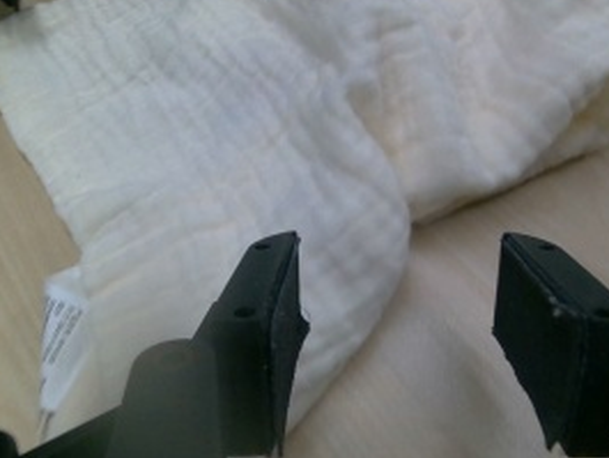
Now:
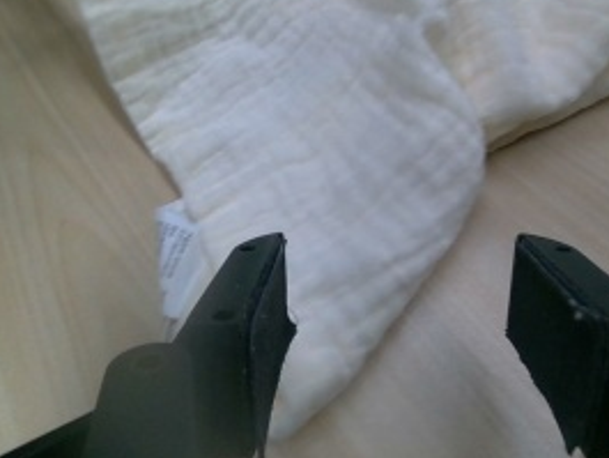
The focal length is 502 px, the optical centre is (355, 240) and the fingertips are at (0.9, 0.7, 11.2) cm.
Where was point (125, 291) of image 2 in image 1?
[7, 377]
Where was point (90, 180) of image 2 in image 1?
out of view
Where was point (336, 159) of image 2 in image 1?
[252, 228]
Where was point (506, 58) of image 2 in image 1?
[439, 129]
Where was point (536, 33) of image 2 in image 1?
[480, 95]
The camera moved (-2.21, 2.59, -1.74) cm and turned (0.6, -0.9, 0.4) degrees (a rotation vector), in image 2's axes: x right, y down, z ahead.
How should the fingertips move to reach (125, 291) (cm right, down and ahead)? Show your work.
Match in image 1: (7, 377)
Lens distortion: small
With the camera's turn undone = (7, 377) rotated by (-0.6, 0.9, -0.4) degrees = (19, 384)
Shift in x = 19 - 125 = -106 px
Pixels from centre = 19 - 355 = -336 px
Depth = (focal length * move right - pixels from centre * move ahead) / shift = (502 * (-2.21) - (-336) * (-1.74)) / (-106) = (-1109.42 - 584.64) / (-106) = -1694.06 / (-106) = 16.0 cm
Right of the camera = (x - centre x) * depth / focal length = (125 - 355) * 16.0 / 502 = -7.3 cm
Down from the camera = (y - centre y) * depth / focal length = (291 - 240) * 16.0 / 502 = 1.6 cm
Offset = (right, down, depth) - fingertips = (-7.3, 1.6, 16.0) - (0.9, 0.7, 11.2) = (-8.2, 0.9, 4.8) cm
Is that point where the fingertips would close? no
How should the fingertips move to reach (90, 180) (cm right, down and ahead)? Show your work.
Match in image 1: out of view, so can't triangulate
Estimated depth ≈ 18.2 cm
Right of the camera = (x - centre x) * depth / focal length = (90 - 355) * 18.2 / 502 = -9.6 cm
Down from the camera = (y - centre y) * depth / focal length = (180 - 240) * 18.2 / 502 = -2.2 cm
Offset = (right, down, depth) - fingertips = (-9.6, -2.2, 18.2) - (0.9, 0.7, 11.2) = (-10.5, -2.9, 7.0) cm
Is that point where the fingertips would close? no
